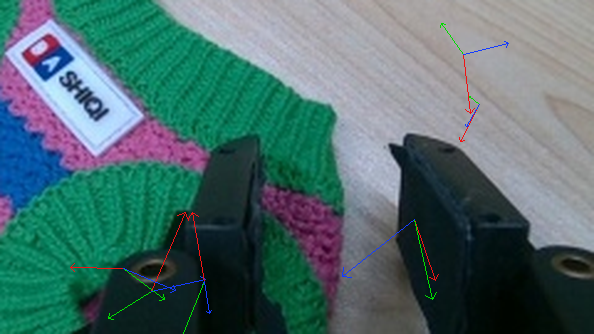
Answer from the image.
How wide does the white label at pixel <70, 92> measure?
15 mm
